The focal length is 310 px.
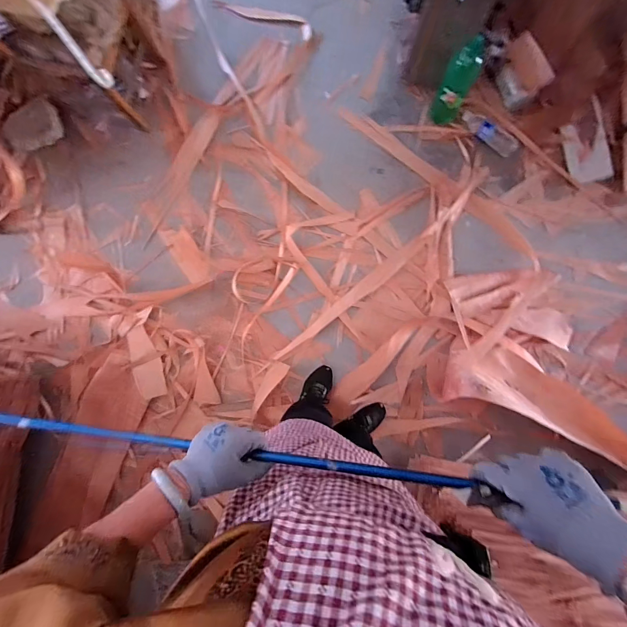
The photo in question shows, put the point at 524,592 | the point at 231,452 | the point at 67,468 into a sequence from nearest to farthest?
the point at 231,452 < the point at 524,592 < the point at 67,468

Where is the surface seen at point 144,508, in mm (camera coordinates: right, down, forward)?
(-181, 209, 332)

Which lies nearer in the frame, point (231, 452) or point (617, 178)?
point (231, 452)

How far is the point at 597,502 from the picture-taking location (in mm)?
281

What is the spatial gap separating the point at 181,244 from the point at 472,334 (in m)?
1.167

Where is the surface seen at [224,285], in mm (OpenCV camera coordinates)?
(-346, -110, 1211)

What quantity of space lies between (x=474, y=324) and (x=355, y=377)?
477 millimetres

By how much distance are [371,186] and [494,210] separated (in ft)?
1.523

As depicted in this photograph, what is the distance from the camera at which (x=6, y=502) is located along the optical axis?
104.8 cm

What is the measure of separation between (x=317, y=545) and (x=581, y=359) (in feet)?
4.442

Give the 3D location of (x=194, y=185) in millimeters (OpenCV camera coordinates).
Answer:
(-474, -508, 1230)

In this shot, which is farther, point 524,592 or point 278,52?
point 278,52

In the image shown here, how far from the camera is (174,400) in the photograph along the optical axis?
121.4 centimetres

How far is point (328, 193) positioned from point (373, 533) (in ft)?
3.854

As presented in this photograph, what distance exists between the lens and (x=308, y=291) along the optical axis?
1204 mm

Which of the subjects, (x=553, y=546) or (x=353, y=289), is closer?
(x=553, y=546)

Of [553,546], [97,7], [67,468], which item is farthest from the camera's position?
[67,468]

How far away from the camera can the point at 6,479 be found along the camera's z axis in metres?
1.040

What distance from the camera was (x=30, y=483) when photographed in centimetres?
115.5

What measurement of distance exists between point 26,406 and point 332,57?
1.707m

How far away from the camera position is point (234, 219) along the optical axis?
1.224 m

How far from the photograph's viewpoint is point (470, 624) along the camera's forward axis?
0.606 feet

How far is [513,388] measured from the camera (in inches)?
45.11
